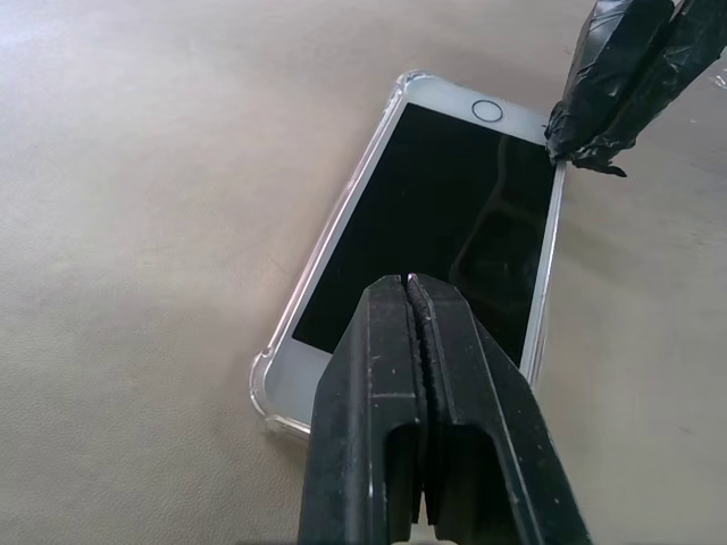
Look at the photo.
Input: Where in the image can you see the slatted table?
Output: not in the image
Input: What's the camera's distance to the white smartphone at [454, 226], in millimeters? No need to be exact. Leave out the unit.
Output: 124
